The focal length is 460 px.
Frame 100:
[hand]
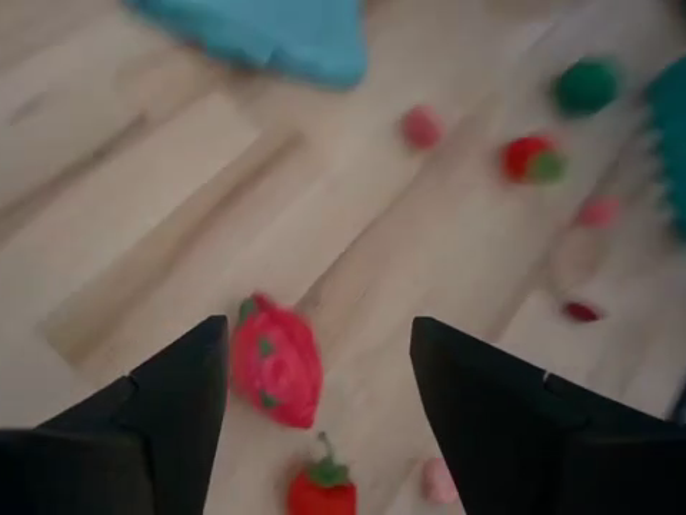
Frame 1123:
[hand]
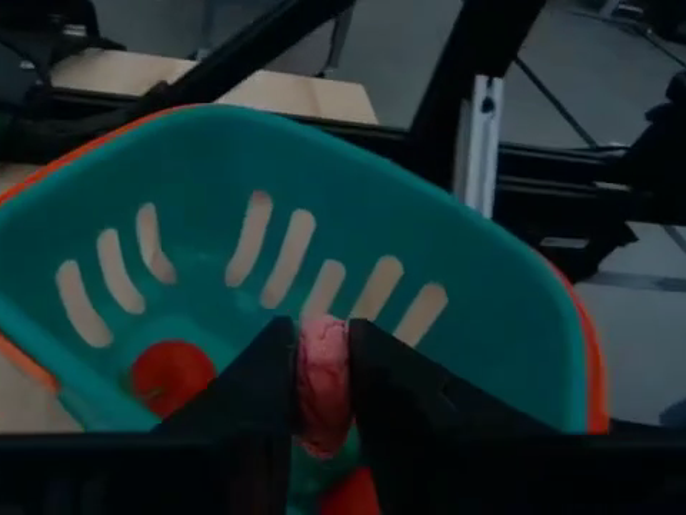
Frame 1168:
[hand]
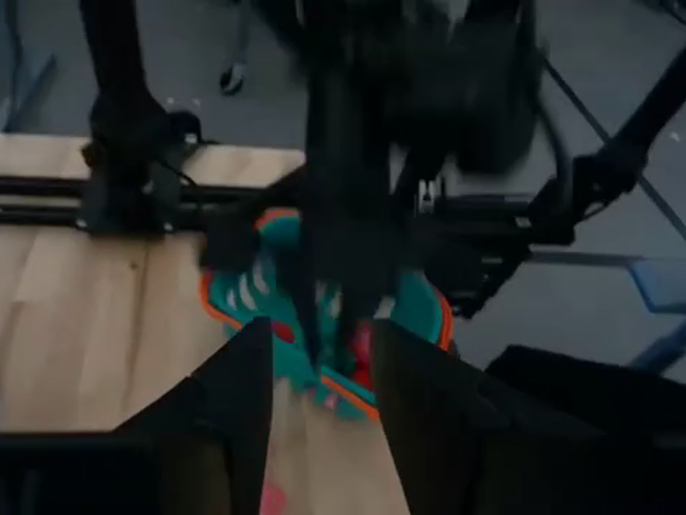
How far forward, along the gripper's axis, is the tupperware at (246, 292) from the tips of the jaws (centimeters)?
33.4 cm
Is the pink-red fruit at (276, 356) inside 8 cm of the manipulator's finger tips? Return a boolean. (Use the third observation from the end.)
false
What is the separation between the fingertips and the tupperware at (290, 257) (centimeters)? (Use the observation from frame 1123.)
15.9 cm
